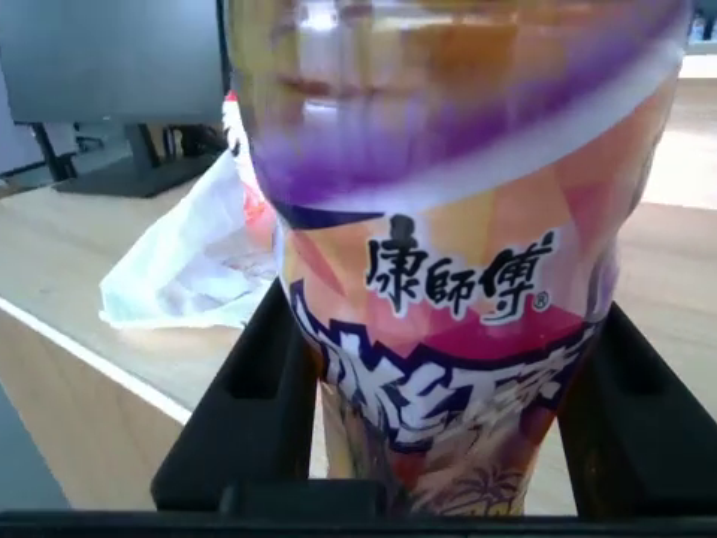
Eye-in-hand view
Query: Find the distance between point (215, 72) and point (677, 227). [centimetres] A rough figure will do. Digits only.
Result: 67
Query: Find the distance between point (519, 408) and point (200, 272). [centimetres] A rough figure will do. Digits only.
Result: 49
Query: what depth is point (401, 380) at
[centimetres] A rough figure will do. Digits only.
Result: 8
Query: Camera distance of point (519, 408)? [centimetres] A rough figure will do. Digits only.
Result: 8
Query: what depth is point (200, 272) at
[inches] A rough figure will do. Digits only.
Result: 21
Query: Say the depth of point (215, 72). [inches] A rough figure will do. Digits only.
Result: 30
